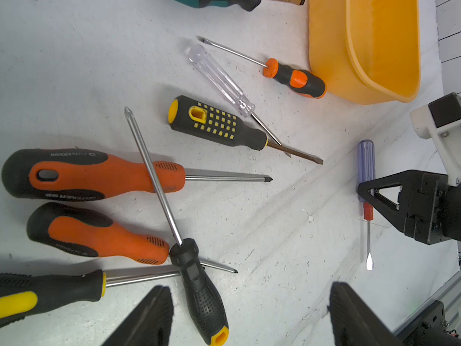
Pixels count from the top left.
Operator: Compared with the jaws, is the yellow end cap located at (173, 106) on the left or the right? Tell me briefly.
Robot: Confirmed: left.
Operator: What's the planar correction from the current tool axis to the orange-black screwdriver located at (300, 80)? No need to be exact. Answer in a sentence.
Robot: It's 6 centimetres right and 4 centimetres up.
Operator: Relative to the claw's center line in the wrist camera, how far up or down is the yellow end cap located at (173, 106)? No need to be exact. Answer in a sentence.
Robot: Offset is 4 centimetres up.
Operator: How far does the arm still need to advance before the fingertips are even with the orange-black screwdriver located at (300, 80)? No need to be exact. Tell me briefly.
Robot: Still 20 centimetres.
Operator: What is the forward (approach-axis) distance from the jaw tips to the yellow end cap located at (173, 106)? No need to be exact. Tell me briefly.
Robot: Roughly 12 centimetres.
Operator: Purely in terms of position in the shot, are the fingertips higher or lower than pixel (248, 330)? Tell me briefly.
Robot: The fingertips are higher in the shot.
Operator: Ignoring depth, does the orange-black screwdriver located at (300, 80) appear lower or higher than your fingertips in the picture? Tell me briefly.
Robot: In the picture, the orange-black screwdriver located at (300, 80) appears higher than the fingertips.
